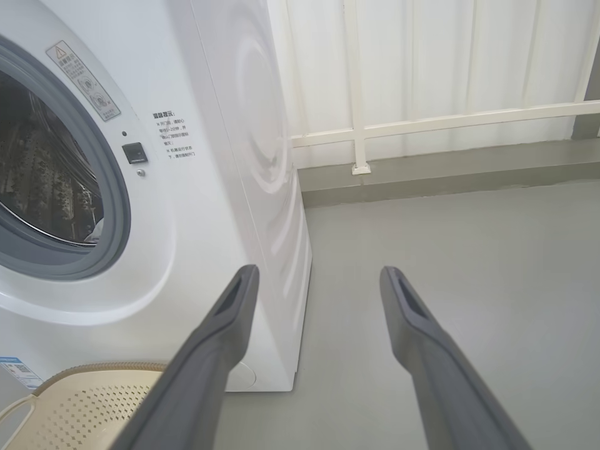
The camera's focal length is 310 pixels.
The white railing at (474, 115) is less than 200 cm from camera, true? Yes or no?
Yes.
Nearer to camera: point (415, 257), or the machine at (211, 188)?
Comparing point (415, 257) and the machine at (211, 188), the smaller distance from the camera belongs to the machine at (211, 188).
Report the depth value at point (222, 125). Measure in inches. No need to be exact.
In this image, the depth of point (222, 125) is roughly 14 in.
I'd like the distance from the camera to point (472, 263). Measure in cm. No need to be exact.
The distance between the lens and point (472, 263) is 78 cm.
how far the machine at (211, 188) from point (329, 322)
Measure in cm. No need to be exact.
The segment joining the machine at (211, 188) and point (329, 322) has a length of 47 cm.
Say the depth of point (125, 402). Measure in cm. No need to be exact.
Point (125, 402) is at a depth of 54 cm.
